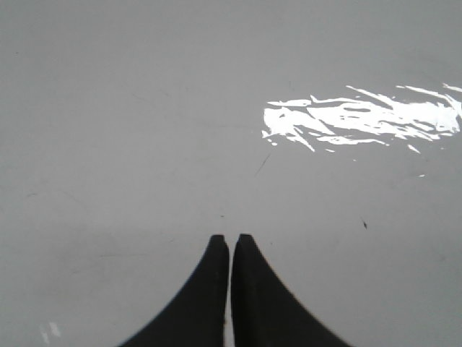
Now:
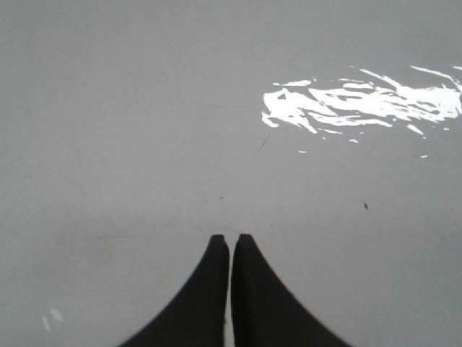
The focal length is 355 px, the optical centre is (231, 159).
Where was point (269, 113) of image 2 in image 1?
[269, 132]
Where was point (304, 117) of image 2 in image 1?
[304, 136]
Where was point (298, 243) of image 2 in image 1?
[298, 261]
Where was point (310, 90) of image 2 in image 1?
[308, 109]
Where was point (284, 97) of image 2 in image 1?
[283, 116]
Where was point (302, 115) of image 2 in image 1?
[302, 134]
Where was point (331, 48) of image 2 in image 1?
[330, 69]
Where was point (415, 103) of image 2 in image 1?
[412, 122]
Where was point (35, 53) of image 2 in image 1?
[39, 72]
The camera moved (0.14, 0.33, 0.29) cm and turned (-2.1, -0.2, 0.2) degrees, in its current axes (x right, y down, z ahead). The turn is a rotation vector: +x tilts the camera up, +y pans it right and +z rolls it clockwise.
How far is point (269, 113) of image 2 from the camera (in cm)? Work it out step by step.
Match in image 1: (269, 132)
Lens distortion: small
With the camera's turn undone = (269, 132) rotated by (2.1, 0.2, -0.2) degrees = (270, 119)
Parallax in y = 119 − 113 = 6 px, too small to triangulate
Depth ≈ 22.5 cm
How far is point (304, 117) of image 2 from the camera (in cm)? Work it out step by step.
Match in image 1: (304, 136)
Lens distortion: small
With the camera's turn undone = (304, 136) rotated by (2.1, 0.2, -0.2) degrees = (305, 123)
Parallax in y = 123 − 117 = 6 px, too small to triangulate
Depth ≈ 22.4 cm
